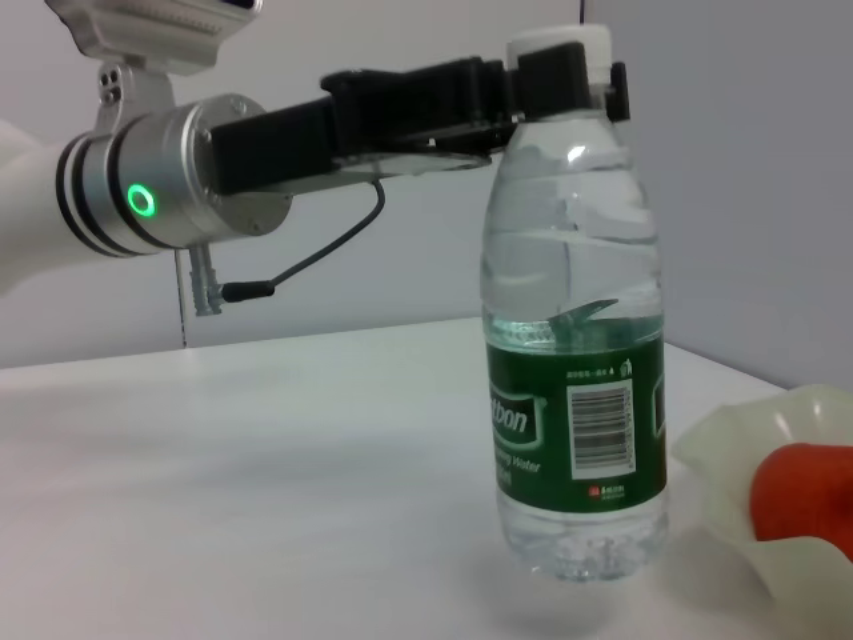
the bottle camera range:
242 mm
width of the bottle in scene:
54 mm
object length the bottle:
170 mm
